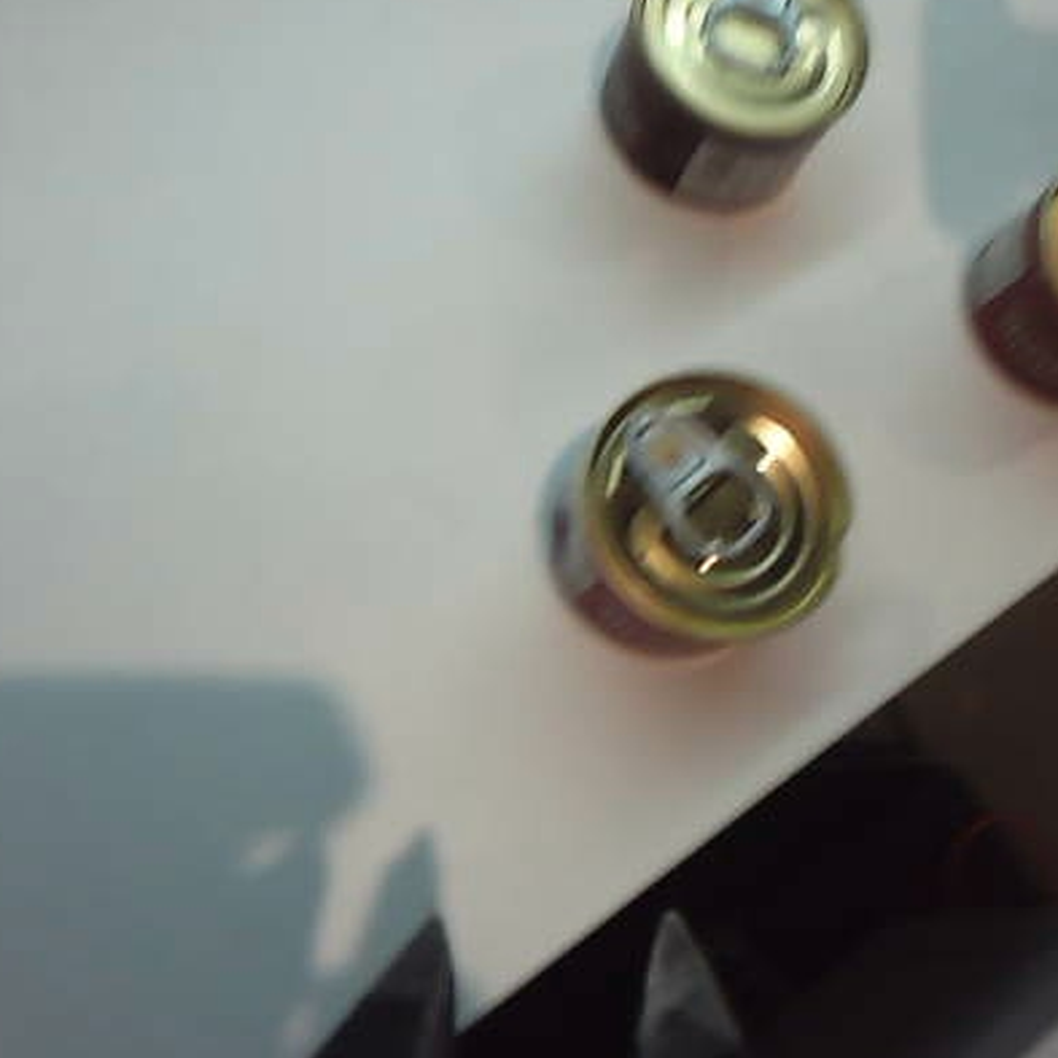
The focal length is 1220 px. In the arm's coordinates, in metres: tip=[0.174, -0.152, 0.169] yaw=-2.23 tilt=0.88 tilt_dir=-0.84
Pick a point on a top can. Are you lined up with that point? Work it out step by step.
Top can: at (747, 25)
Where the gripper would land if lowered vertically: (448, 941)
Error right in the picture: about 0.046 m
Error up in the picture: about 0.187 m
Picture right, in the arm's axes = (cos(yaw), sin(yaw)) = (cos(-2.23), sin(-2.23)) = (-0.612, -0.790)
Picture up, in the arm's axes = (-sin(yaw), cos(yaw)) = (0.790, -0.612)
Move = error right * picture right + error up * picture up = 0.046 * (-0.612, -0.790) + 0.187 * (0.790, -0.612) = (0.120, -0.151) m
New position = tip + move = (0.174, -0.152) + (0.120, -0.151) = (0.294, -0.303) m
Length of the move = sqrt(0.120^2 + (-0.151)^2) = 0.193 m
Lined up (within 0.02 m)? 0.193 >= 0.02, so no
